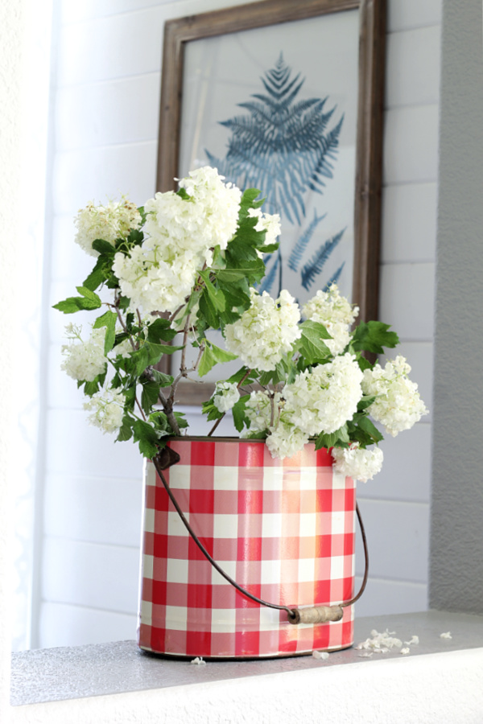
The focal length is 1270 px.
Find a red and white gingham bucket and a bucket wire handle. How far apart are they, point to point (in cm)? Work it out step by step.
Red and white gingham bucket: at (250, 547), depth: about 127.7 cm
Bucket wire handle: at (291, 613), depth: about 129.0 cm
Difference across the image: about 8.0 cm
Depth difference = 129.0 - 127.7 = 1.3 cm
Straight-line distance = sqrt(difference across the image^2 + depth difference^2) = sqrt(8.0^2 + 1.3^2) = 8.1 cm
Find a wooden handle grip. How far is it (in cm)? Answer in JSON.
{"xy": [316, 614], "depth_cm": 130.1}
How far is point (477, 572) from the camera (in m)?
1.62
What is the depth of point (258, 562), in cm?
127.9
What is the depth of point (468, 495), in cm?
164.3
